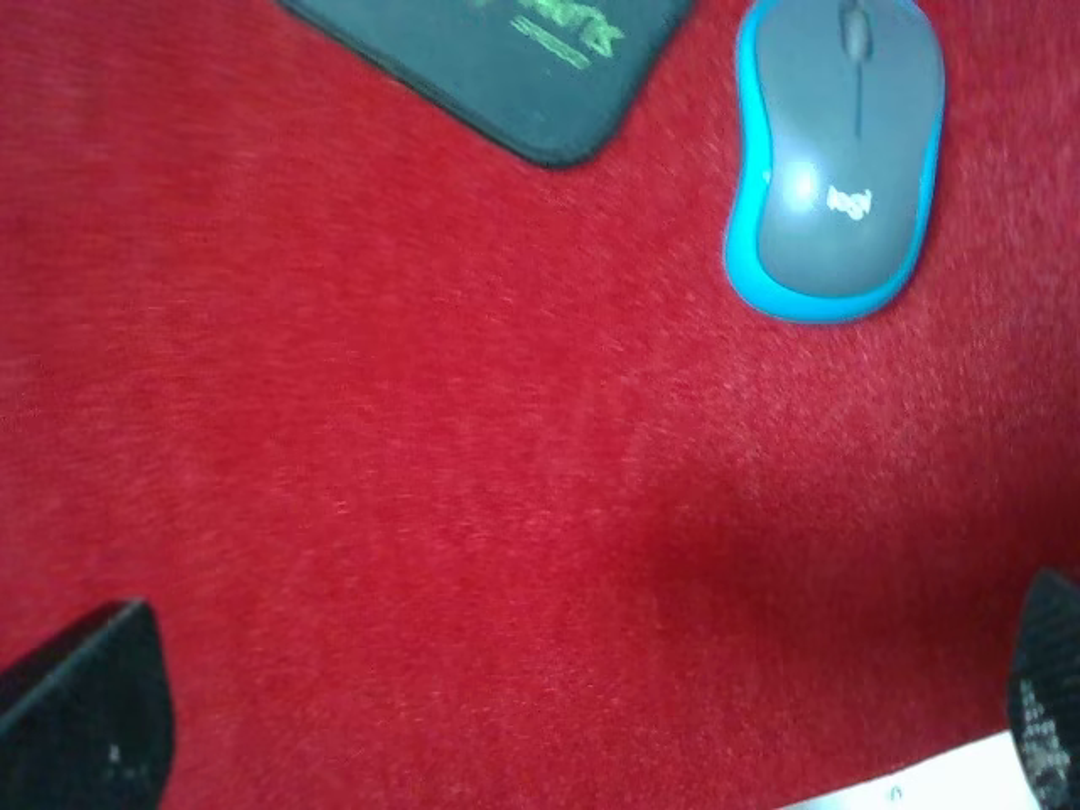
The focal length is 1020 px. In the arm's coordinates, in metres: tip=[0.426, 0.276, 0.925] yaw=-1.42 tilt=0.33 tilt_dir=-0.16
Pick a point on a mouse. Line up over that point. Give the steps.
Mouse: pixel (841, 76)
Where the gripper would land: (495, 452)
Gap right in the picture ≈ 0.090 m
Gap up in the picture ≈ 0.103 m
Picture right, in the arm's axes = (cos(yaw), sin(yaw)) = (cos(-1.42), sin(-1.42)) = (0.150, -0.989)
Picture up, in the arm's axes = (-sin(yaw), cos(yaw)) = (0.989, 0.150)
Move = gap right * picture right + gap up * picture up = 0.090 * (0.150, -0.989) + 0.103 * (0.989, 0.150) = (0.115, -0.074) m
Target = tip + move = (0.426, 0.276) + (0.115, -0.074) = (0.541, 0.202) m
Length of the move = sqrt(0.115^2 + (-0.074)^2) = 0.137 m
Lined up before the move (within 0.02 m)? 0.137 >= 0.02, so no
